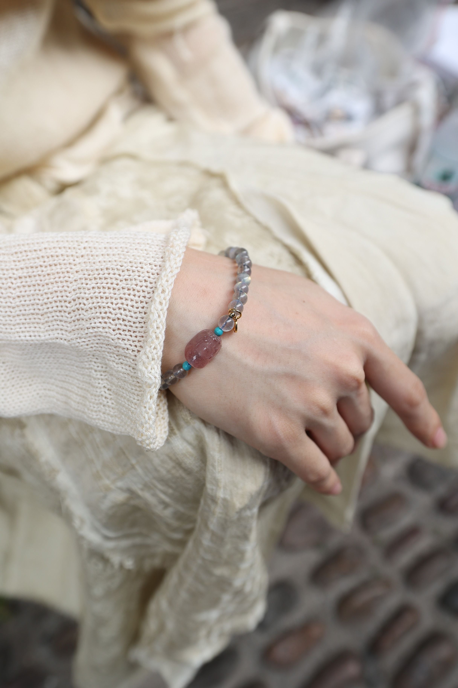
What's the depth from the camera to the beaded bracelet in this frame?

approx. 10.2 in

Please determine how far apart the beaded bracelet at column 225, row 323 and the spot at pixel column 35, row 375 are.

approx. 3.4 in

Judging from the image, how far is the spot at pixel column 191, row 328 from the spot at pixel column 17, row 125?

approx. 6.3 in

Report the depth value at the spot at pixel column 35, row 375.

approx. 11.1 in

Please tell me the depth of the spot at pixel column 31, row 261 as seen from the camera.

approx. 10.3 in

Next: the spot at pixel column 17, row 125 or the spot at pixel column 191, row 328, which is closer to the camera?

the spot at pixel column 191, row 328

